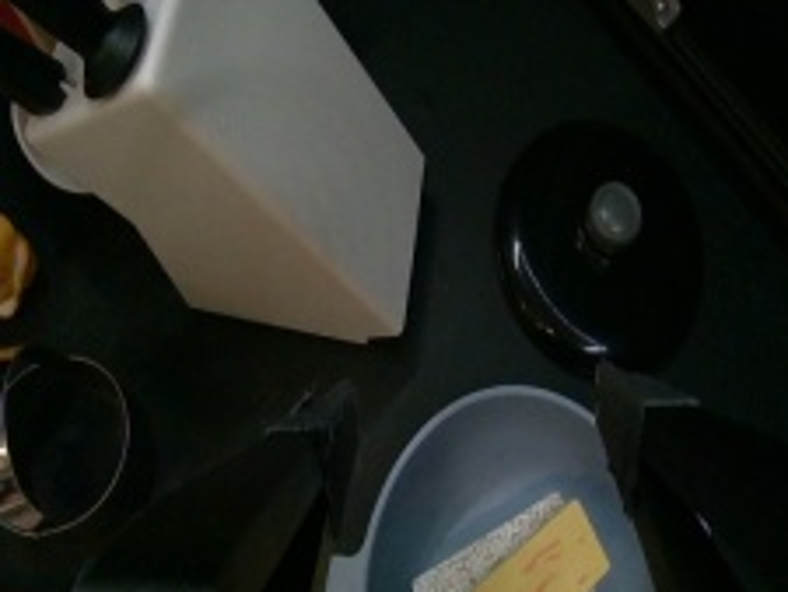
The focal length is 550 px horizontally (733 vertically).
direction to move the white slanted knife block seen at (x=246, y=134) to reach the round pale-blue bowl seen at (x=386, y=537), left or right: right
the white slanted knife block seen at (x=246, y=134) is the destination; in depth from the camera, the knob goes closer
The position of the round pale-blue bowl seen at (x=386, y=537), relative to the knob seen at (x=604, y=229) in the camera's left/right, up/down and forward/back directions, is 10.3 centimetres to the left, 10.1 centimetres down and 5.6 centimetres back.
